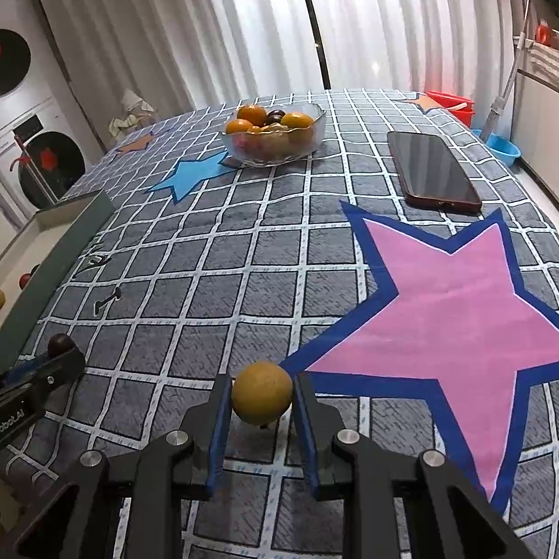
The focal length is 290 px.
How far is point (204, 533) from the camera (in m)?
0.106
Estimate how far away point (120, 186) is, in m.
0.382
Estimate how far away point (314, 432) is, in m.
0.081
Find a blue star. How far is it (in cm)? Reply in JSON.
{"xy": [190, 173], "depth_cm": 33.1}
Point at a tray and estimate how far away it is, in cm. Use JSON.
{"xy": [70, 232], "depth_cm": 26.3}
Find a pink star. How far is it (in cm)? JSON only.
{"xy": [456, 325], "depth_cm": 14.1}
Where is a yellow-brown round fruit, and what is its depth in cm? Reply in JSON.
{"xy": [261, 393], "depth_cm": 10.6}
